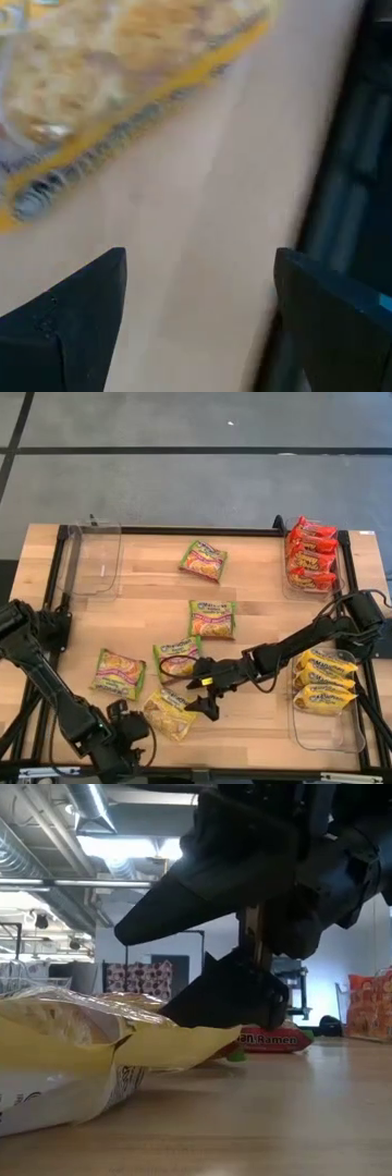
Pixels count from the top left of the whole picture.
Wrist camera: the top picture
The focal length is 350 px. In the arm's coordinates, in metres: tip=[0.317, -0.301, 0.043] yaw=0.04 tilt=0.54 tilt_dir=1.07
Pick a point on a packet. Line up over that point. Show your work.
Packet: at (65, 89)
Going straight down, the gripper lands at: (153, 253)
Error right in the image ≈ -0.041 m
Error up in the image ≈ 0.058 m
Image right, in the arm's axes = (cos(yaw), sin(yaw)) = (cos(0.04), sin(0.04)) = (0.999, 0.040)
Image up, in the arm's axes = (-sin(yaw), cos(yaw)) = (-0.040, 0.999)
Move = error right × image right + error up × image up = -0.041 × (0.999, 0.040) + 0.058 × (-0.040, 0.999) = (-0.043, 0.056) m
New position = tip + move = (0.317, -0.301) + (-0.043, 0.056) = (0.274, -0.245) m
Distance to move = √((-0.043)² + 0.056²) = 0.071 m
Already lined up (within 0.02 m)? 0.071 ≥ 0.02, so no
